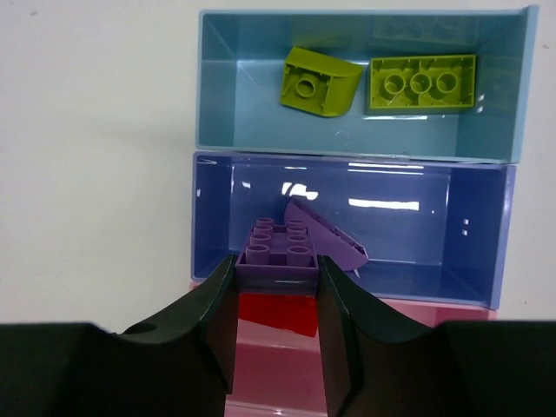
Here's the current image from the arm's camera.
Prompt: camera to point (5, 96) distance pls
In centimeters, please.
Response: 27.8 centimeters

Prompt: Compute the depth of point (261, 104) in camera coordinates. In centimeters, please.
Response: 24.8 centimeters

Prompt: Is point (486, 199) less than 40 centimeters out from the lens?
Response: yes

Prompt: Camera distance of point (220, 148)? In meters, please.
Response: 0.187 meters

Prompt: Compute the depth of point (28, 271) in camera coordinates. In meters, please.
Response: 0.291 meters

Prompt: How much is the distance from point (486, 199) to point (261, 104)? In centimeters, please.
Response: 15.9 centimeters

